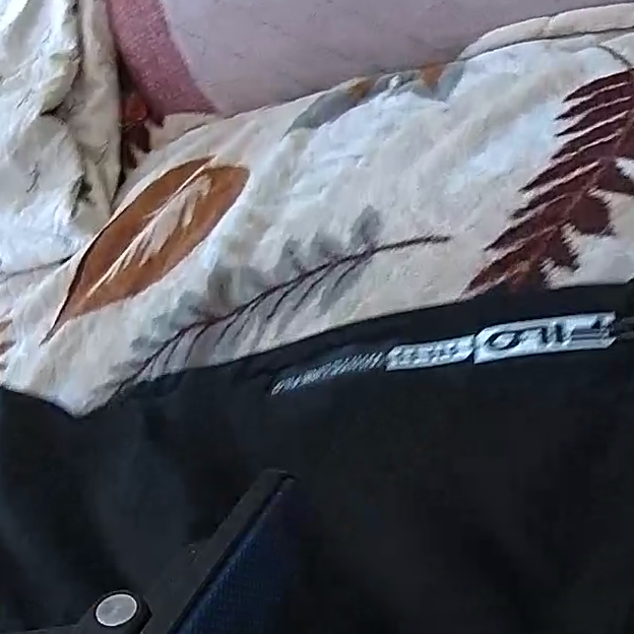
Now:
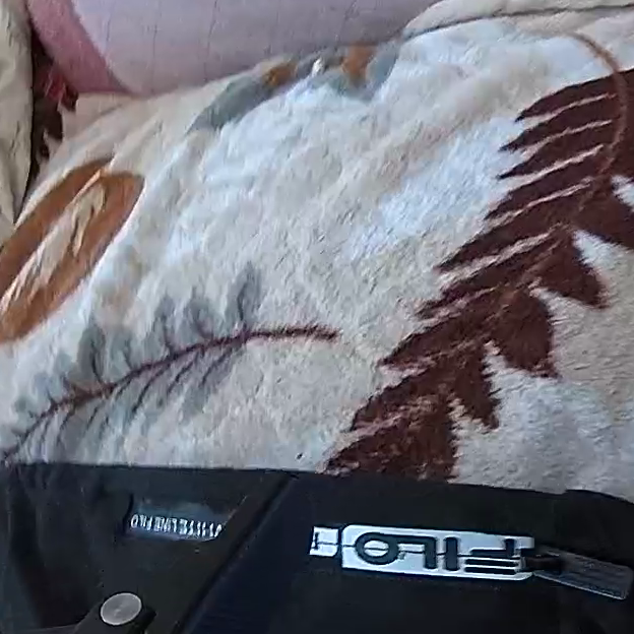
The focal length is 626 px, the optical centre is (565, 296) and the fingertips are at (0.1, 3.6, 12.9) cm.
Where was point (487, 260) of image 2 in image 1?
[557, 181]
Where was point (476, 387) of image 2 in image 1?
[560, 250]
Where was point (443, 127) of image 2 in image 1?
[511, 109]
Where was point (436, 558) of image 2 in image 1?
[547, 338]
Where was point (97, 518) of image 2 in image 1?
[239, 393]
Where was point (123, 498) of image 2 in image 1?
[264, 375]
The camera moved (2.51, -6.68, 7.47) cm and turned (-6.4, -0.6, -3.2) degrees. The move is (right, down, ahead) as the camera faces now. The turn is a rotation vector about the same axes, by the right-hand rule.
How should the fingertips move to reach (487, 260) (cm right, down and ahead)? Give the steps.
Same point in image 1: (557, 181)
Lens distortion: small
Corrected for the turn = (557, 181) rotated by (6.4, 0.6, 3.2) degrees = (572, 107)
Shift in y = 107 − 260 = -153 px
Pixels from centre = 107 − 296 = -189 px
Depth = (focal length × move down − pixels from centre × move ahead) / shift = (626 × (-6.68) − (-189) × 7.47) / (-153) = (-4181.68 − (-1411.83)) / (-153) = -2769.85 / (-153) = 18.1 cm
Right of the camera = (x − centre x) × depth / focal length = (487 − 565) × 18.1 / 626 = -2.3 cm
Down from the camera = (y − centre y) × depth / focal length = (260 − 296) × 18.1 / 626 = -1.0 cm
From the fingertips = (right, down, depth) − fingertips = (-2.3, -1.0, 18.1) − (0.1, 3.6, 12.9) = (-2.4, -4.6, 5.2) cm
Between the fingers? no
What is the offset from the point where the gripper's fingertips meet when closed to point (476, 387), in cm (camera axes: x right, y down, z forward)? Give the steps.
Same point in image 1: (560, 250)
Lens distortion: small
Corrected for the turn = (560, 250) rotated by (6.4, 0.6, 3.2) degrees = (571, 179)
Shift in y = 179 − 387 = -208 px
Pixels from centre = 179 − 296 = -117 px
Depth = (focal length × move down − pixels from centre × move ahead) / shift = (626 × (-6.68) − (-117) × 7.47) / (-208) = (-4181.68 − (-873.99)) / (-208) = -3307.69 / (-208) = 15.9 cm
Right of the camera = (x − centre x) × depth / focal length = (476 − 565) × 15.9 / 626 = -2.3 cm
Down from the camera = (y − centre y) × depth / focal length = (387 − 296) × 15.9 / 626 = 2.3 cm
From the fingertips = (right, down, depth) − fingertips = (-2.3, 2.3, 15.9) − (0.1, 3.6, 12.9) = (-2.4, -1.3, 3.0) cm
Between the fingers? no
